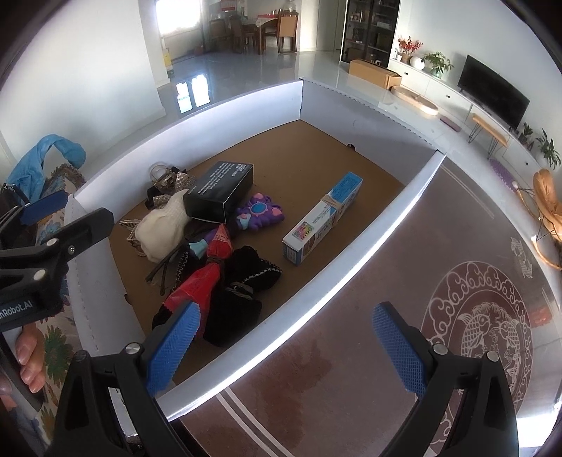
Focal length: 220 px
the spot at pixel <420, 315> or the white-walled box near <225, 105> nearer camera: spot at pixel <420, 315>
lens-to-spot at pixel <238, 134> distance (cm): 30
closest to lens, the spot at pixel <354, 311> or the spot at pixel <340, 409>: spot at pixel <340, 409>
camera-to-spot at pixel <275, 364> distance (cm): 18
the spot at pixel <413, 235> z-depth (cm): 26
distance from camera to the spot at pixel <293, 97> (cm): 32
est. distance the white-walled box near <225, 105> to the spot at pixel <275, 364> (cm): 32
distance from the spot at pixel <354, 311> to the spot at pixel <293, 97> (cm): 35
